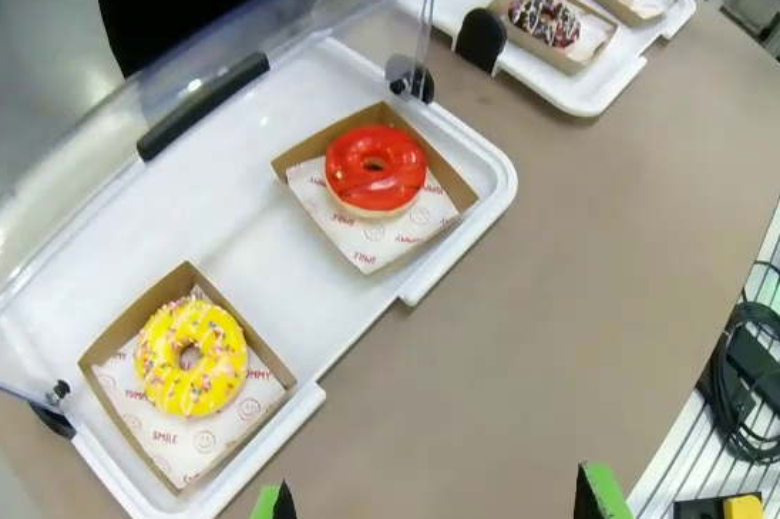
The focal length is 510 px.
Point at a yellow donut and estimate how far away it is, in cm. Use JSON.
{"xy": [197, 391], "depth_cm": 36.1}
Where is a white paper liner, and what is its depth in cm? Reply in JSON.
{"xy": [184, 448], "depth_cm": 37.6}
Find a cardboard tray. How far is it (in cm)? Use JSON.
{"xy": [184, 277], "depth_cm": 39.8}
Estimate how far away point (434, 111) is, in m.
0.48
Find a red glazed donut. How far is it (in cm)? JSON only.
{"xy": [375, 164], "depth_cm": 45.6}
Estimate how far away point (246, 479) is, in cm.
36.2
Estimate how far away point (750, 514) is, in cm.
53.1
